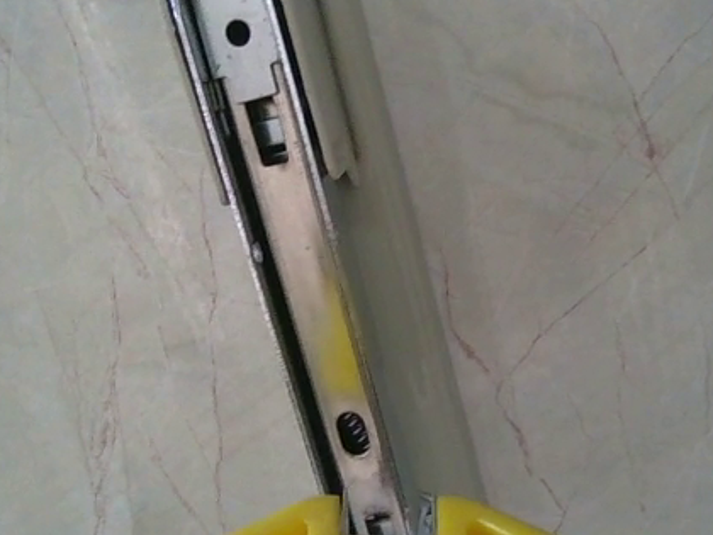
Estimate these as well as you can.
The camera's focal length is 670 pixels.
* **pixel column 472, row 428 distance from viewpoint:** 5.8 inches.
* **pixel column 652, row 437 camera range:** 5.6 inches.
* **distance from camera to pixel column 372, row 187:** 5.1 inches.
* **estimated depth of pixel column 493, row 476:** 5.9 inches.
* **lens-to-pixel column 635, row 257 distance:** 5.2 inches.
